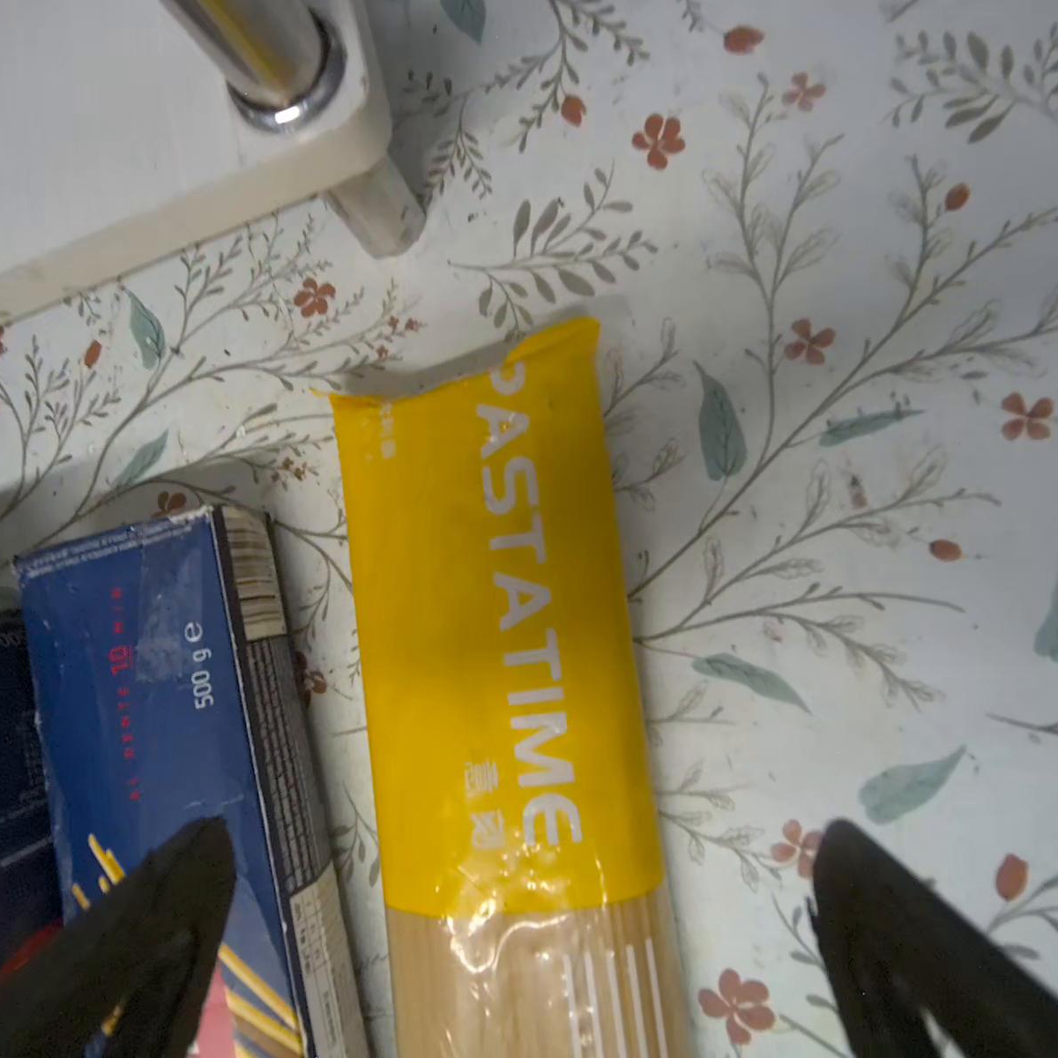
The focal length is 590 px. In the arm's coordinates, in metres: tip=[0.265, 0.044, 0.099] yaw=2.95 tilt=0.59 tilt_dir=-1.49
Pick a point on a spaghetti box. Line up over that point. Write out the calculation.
Spaghetti box: at (161, 659)
Where the gripper would land: (562, 737)
Error right in the image ≈ -0.113 m
Error up in the image ≈ 0.020 m
Image right, in the arm's axes = (cos(yaw), sin(yaw)) = (cos(2.95), sin(2.95)) = (-0.982, 0.190)
Image up, in the arm's axes = (-sin(yaw), cos(yaw)) = (-0.190, -0.982)
Move = error right × image right + error up × image up = -0.113 × (-0.982, 0.190) + 0.020 × (-0.190, -0.982) = (0.107, -0.041) m
Target = tip + move = (0.265, 0.044) + (0.107, -0.041) = (0.372, 0.003) m
Distance to move = √(0.107² + (-0.041)²) = 0.115 m
Lined up before moving (within 0.02 m)? 0.115 ≥ 0.02, so no
